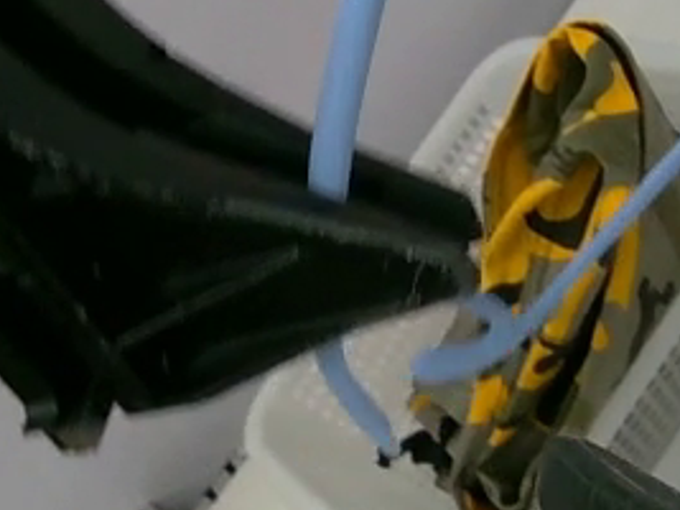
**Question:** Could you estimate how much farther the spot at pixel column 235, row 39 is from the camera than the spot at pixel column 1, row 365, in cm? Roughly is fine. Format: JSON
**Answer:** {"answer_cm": 59}

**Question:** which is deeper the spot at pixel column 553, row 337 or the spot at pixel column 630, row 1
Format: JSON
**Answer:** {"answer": "spot at pixel column 630, row 1"}

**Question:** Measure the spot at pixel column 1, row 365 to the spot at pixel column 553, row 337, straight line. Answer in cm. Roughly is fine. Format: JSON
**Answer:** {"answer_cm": 31}

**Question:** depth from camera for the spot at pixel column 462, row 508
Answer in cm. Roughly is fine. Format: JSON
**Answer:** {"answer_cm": 49}

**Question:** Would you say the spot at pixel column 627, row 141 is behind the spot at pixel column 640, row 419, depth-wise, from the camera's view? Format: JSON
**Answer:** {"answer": false}

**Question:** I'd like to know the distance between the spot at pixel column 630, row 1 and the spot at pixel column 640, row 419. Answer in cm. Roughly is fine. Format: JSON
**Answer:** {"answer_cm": 41}

